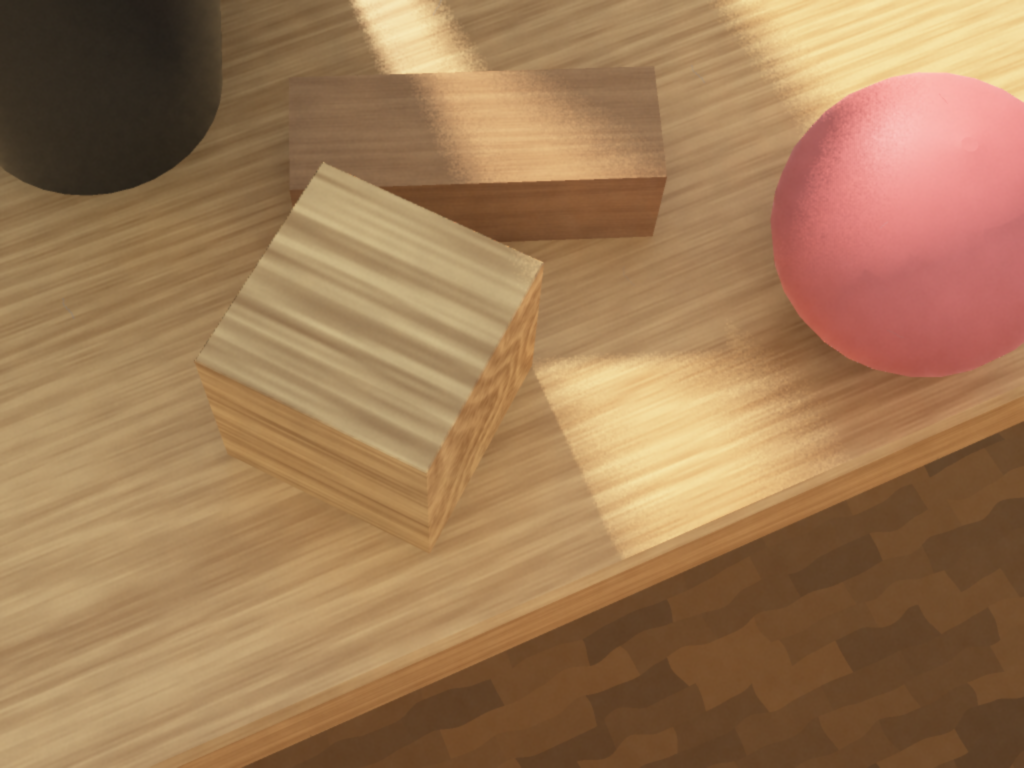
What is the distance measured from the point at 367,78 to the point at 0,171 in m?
0.095

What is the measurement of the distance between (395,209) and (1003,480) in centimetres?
105.9

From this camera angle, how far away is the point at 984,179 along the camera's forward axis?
1.027ft

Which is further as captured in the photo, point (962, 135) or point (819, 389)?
point (819, 389)

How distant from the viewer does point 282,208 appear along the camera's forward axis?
380 mm

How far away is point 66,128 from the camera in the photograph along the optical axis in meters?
0.345

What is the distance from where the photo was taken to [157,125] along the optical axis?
360 mm

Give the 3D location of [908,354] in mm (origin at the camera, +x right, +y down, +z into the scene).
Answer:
(84, -6, 331)

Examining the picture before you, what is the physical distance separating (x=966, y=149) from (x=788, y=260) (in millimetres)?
44

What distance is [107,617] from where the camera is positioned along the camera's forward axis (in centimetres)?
33.8

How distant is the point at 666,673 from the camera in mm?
1209

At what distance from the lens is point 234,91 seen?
1.289 ft

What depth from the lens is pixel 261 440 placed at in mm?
332

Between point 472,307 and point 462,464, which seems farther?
point 462,464

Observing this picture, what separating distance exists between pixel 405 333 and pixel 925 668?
99.8 centimetres

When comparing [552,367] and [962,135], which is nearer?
[962,135]

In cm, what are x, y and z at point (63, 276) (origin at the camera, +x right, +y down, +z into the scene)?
(-10.6, -2.5, 37.0)
